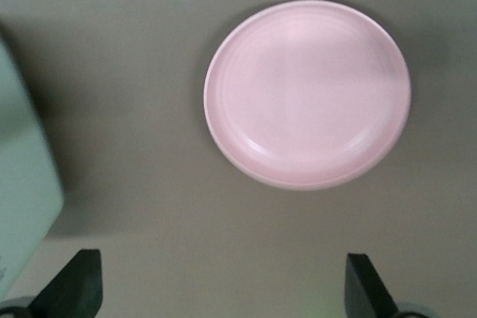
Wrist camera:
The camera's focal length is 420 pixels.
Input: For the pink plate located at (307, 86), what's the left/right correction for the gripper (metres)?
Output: To be in line with the pink plate, the fingertips should slide 0.067 metres right.
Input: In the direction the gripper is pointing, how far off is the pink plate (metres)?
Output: Ignoring sideways offset, the pink plate is ahead of the fingertips along the tool axis by 0.258 metres.
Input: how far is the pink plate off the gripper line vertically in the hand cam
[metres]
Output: Looking through the wrist camera, the vertical separation between the gripper's forward line and the pink plate is 0.072 metres up.
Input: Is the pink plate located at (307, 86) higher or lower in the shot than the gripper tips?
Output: In the shot, the pink plate located at (307, 86) appears higher than the gripper tips.
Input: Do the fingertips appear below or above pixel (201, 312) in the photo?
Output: The fingertips appear above pixel (201, 312) in the photo.
